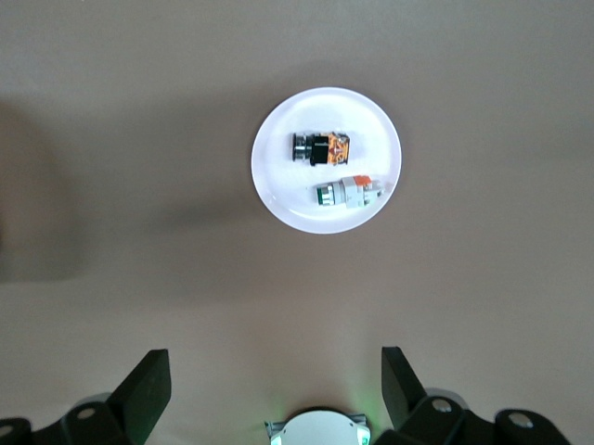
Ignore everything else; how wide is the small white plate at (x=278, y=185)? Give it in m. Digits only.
0.187
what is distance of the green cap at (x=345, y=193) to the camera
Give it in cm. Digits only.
44.2
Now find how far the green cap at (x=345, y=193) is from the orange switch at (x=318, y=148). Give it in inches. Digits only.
2.5
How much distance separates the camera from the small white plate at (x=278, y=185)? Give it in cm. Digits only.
46.9
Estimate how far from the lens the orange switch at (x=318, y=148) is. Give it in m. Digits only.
0.426
